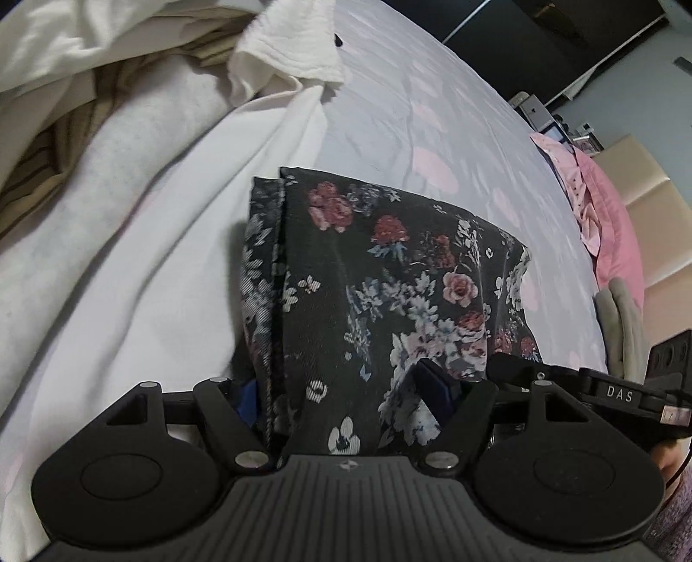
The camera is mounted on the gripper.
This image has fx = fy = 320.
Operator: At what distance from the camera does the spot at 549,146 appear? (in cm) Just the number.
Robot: 100.5
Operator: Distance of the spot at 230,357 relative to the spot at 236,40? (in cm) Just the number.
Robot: 19.0
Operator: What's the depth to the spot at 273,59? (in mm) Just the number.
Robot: 163
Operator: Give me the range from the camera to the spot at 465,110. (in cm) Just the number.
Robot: 56.7
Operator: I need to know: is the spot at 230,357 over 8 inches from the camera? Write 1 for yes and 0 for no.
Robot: 0
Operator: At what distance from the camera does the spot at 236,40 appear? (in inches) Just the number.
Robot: 5.9
